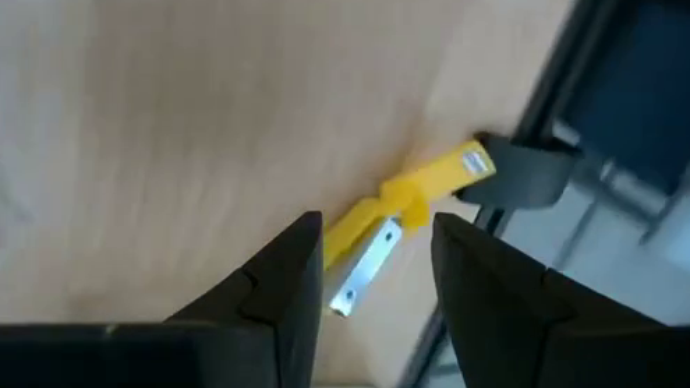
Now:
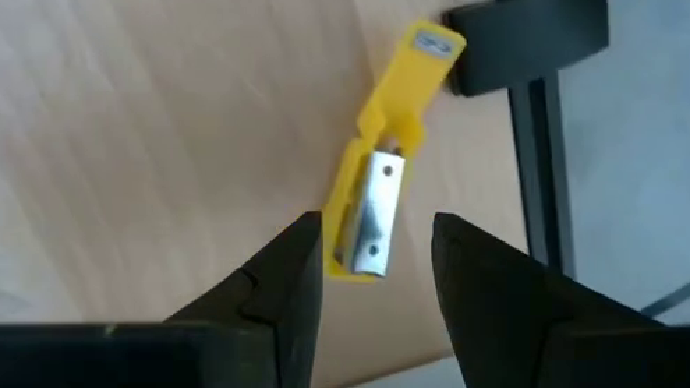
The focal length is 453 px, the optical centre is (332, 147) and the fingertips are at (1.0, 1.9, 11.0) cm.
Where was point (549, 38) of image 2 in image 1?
[530, 185]
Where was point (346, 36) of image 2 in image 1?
[408, 119]
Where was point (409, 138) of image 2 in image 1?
[413, 218]
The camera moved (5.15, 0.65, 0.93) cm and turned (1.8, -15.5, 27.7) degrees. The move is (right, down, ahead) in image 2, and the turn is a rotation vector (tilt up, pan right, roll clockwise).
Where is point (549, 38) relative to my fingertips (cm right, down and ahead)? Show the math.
In image 1: (530, 185)
Lens distortion: small
Without the rotation = (530, 185) rotated by (-1.8, 15.5, -27.7) degrees = (693, 60)
Disparity in x = 693 - 549 = 144 px
Pixels from centre = 693 - 332 = 361 px
Depth = (focal length · move right - pixels from centre · move ahead) / disparity = (453 · 5.15 - 361 · 0.93) / 144 = (2332.95 - 335.73) / 144 = 1997.22 / 144 = 13.9 cm
Right of the camera = (x - centre x) · depth / focal length = (549 - 332) · 13.9 / 453 = 6.7 cm
Down from the camera = (y - centre y) · depth / focal length = (38 - 147) · 13.9 / 453 = -3.3 cm
From the fingertips = (right, down, depth) - fingertips = (6.7, -3.3, 13.9) - (1.0, 1.9, 11.0) = (5.7, -5.2, 2.9) cm
Between the fingers? no
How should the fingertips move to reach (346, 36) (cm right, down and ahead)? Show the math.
In image 1: (408, 119)
Lens distortion: small
Without the rotation = (408, 119) rotated by (-1.8, 15.5, -27.7) degrees = (517, 66)
Disparity in x = 517 - 346 = 171 px
Pixels from centre = 517 - 332 = 185 px
Depth = (focal length · move right - pixels from centre · move ahead) / disparity = (453 · 5.15 - 185 · 0.93) / 171 = (2332.95 - 172.05) / 171 = 2160.9 / 171 = 12.6 cm
Right of the camera = (x - centre x) · depth / focal length = (346 - 332) · 12.6 / 453 = 0.4 cm
Down from the camera = (y - centre y) · depth / focal length = (36 - 147) · 12.6 / 453 = -3.1 cm
From the fingertips = (right, down, depth) - fingertips = (0.4, -3.1, 12.6) - (1.0, 1.9, 11.0) = (-0.6, -5.0, 1.6) cm
Between the fingers? no
